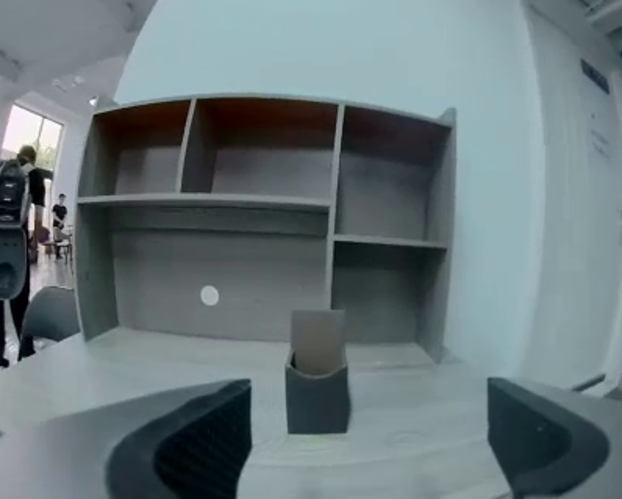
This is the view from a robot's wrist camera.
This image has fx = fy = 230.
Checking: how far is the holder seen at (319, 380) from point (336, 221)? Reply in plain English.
They're about 36.6 cm apart.

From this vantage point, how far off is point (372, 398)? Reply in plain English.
About 33.4 cm.

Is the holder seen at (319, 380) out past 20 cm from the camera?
Yes.

